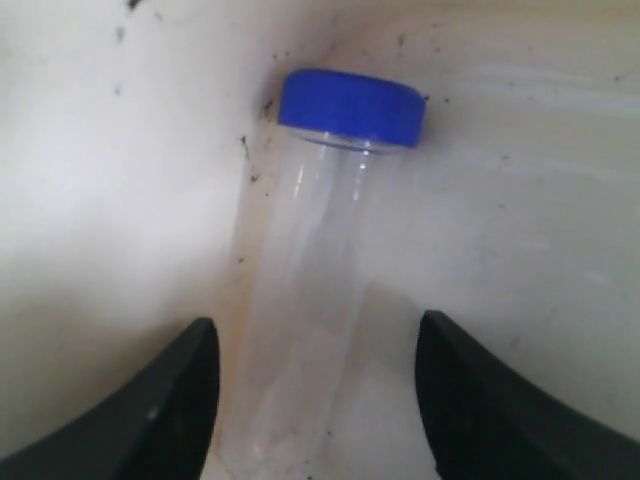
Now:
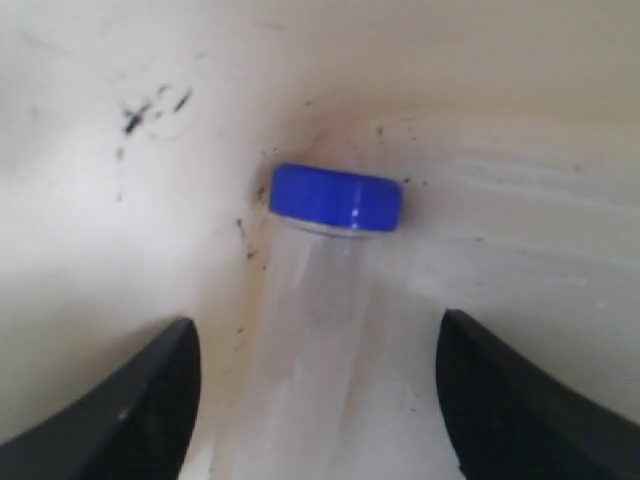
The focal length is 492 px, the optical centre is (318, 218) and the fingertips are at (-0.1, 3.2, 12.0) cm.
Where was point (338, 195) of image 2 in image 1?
[356, 102]
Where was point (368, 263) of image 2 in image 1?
[381, 185]
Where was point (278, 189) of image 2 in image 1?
[289, 97]
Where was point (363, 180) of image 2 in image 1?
[384, 85]
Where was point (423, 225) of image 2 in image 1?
[444, 146]
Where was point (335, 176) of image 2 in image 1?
[354, 80]
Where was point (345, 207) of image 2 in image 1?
[362, 116]
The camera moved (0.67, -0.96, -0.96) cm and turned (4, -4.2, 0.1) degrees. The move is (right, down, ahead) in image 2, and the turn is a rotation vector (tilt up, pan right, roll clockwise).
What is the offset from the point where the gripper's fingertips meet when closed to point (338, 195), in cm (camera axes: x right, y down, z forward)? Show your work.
Same point in image 1: (356, 102)
Lens distortion: small
Corrected for the turn = (356, 102) rotated by (-4, 4.2, -0.1) degrees = (392, 137)
Parallax in y = 137 − 195 = -58 px
Pixels from centre = 137 − 218 = -81 px
Depth = (focal length × move down − pixels from centre × move ahead) ÷ parallax = (492 × (-0.96) − (-81) × (-0.96)) ÷ (-58) = (-472.32 − 77.76) ÷ (-58) = -550.08 ÷ (-58) = 9.5 cm
Right of the camera = (x − centre x) × depth ÷ focal length = (338 − 318) × 9.5 ÷ 492 = 0.4 cm
Down from the camera = (y − centre y) × depth ÷ focal length = (195 − 218) × 9.5 ÷ 492 = -0.4 cm
From the fingertips = (right, down, depth) − fingertips = (0.4, -0.4, 9.5) − (-0.1, 3.2, 12.0) = (0.5, -3.6, -2.5) cm
If I closed now, would that point be between the fingertips? no
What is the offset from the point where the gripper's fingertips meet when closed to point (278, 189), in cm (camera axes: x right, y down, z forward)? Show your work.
Same point in image 1: (289, 97)
Lens distortion: small
Corrected for the turn = (289, 97) rotated by (-4, 4.2, -0.1) degrees = (325, 133)
Parallax in y = 133 − 189 = -56 px
Pixels from centre = 133 − 218 = -85 px
Depth = (focal length × move down − pixels from centre × move ahead) ÷ parallax = (492 × (-0.96) − (-85) × (-0.96)) ÷ (-56) = (-472.32 − 81.6) ÷ (-56) = -553.92 ÷ (-56) = 9.9 cm
Right of the camera = (x − centre x) × depth ÷ focal length = (278 − 318) × 9.9 ÷ 492 = -0.8 cm
Down from the camera = (y − centre y) × depth ÷ focal length = (189 − 218) × 9.9 ÷ 492 = -0.6 cm
From the fingertips = (right, down, depth) − fingertips = (-0.8, -0.6, 9.9) − (-0.1, 3.2, 12.0) = (-0.7, -3.8, -2.1) cm
If I closed now, would that point be between the fingertips? no
